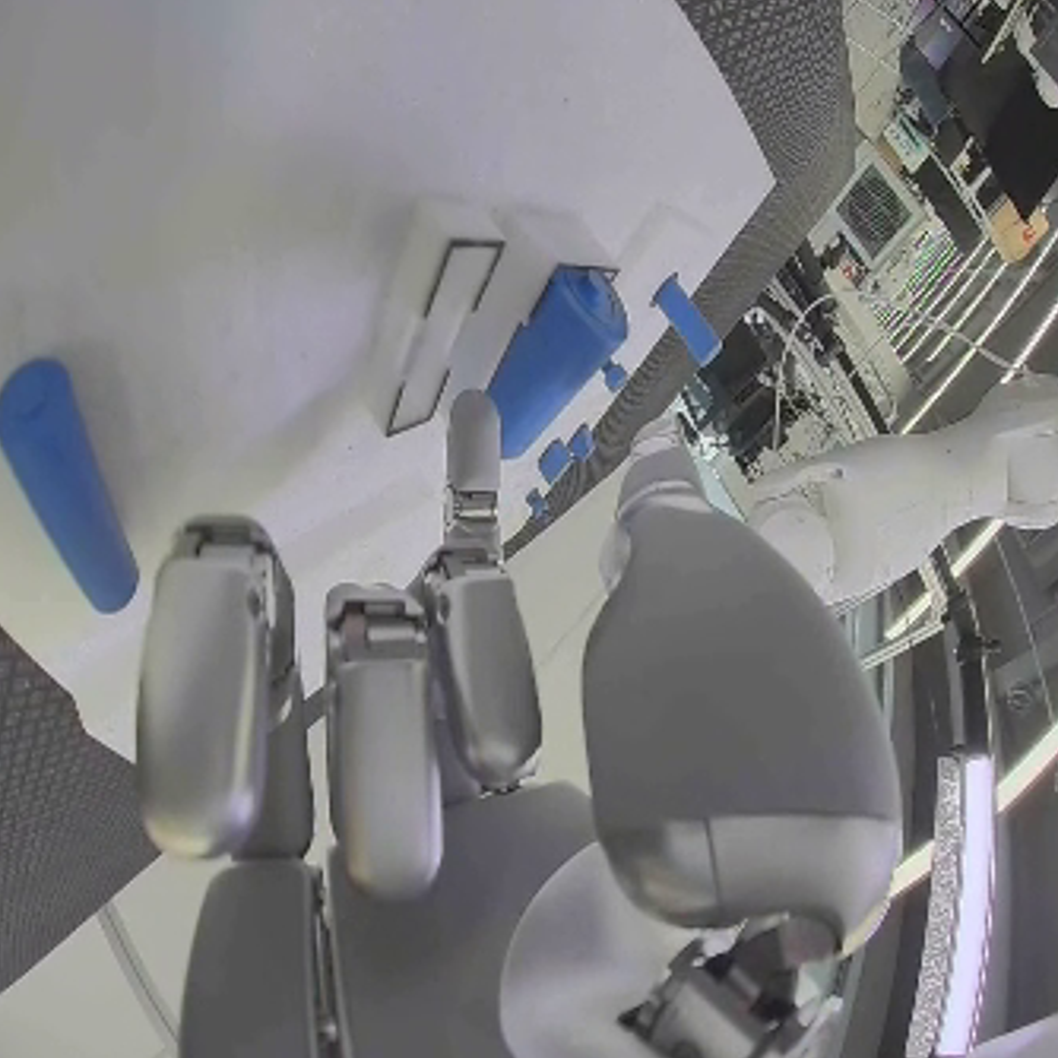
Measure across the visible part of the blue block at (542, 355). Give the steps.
Actual size ≈ 2.5 cm
Endpoints: (513, 337), (585, 383)
Size in the image = √((585 - 513)² + (383 - 337)²) = 85 px
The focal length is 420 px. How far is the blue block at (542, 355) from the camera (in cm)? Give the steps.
Distance from the camera = focal length × actual size / size in the image = 420 × 2.5 / 85 = 12.4 cm
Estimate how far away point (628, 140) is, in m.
0.12
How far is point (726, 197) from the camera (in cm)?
20.0
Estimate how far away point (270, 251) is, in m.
0.07
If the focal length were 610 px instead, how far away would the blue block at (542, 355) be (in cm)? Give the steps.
Distance from the camera = focal length × actual size / size in the image = 610 × 2.5 / 85 = 17.9 cm
